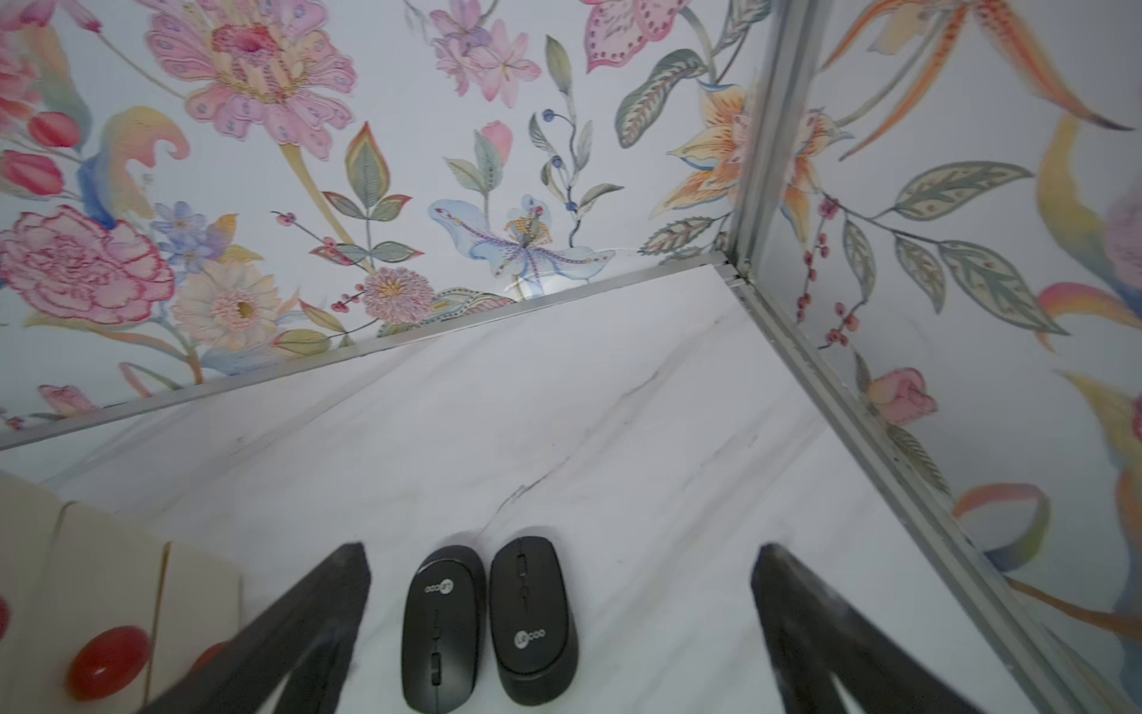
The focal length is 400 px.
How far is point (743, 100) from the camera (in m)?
0.439
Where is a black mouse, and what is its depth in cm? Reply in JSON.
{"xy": [529, 608], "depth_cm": 28.4}
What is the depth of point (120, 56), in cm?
32.3
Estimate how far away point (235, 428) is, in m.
0.462
